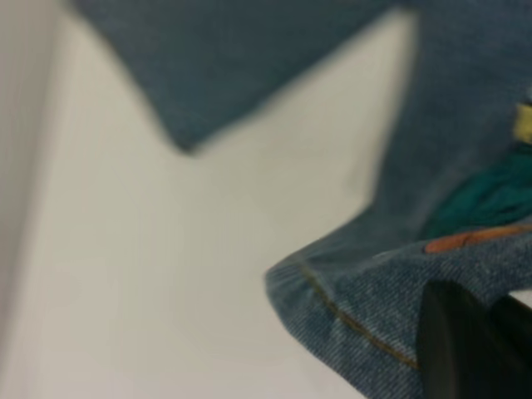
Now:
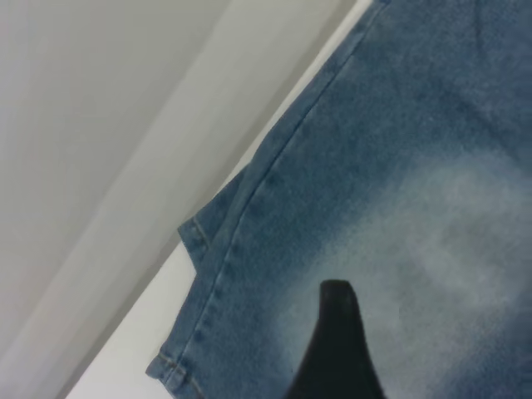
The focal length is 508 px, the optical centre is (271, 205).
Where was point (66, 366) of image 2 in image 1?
[9, 170]
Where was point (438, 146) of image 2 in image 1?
out of view
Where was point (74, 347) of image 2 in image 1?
[10, 152]
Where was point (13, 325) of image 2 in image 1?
out of view
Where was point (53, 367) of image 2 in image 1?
[0, 176]
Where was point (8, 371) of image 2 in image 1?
out of view
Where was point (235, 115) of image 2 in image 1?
out of view
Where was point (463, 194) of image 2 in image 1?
out of view
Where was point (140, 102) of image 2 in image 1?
out of view
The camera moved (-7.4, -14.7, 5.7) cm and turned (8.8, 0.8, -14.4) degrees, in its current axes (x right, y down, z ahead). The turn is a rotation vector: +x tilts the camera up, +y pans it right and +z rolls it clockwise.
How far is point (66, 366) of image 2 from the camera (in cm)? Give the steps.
Same point in image 1: (9, 170)
Lens distortion: small
Without the rotation = (9, 170) rotated by (-8.8, -0.8, 14.4) degrees = (10, 182)
Parallax in y = 182 - 366 = -184 px
Pixels from centre = 182 - 205 = -23 px
Depth = (focal length * move down - pixels from centre * move ahead) / parallax = (508 * (-14.7) - (-23) * 5.7) / (-184) = (-7467.6 - (-131.1)) / (-184) = -7336.5 / (-184) = 39.9 cm
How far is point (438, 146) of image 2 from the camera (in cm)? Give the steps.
Same point in image 1: out of view, so can't triangulate
Depth by eye ≈ 27.1 cm
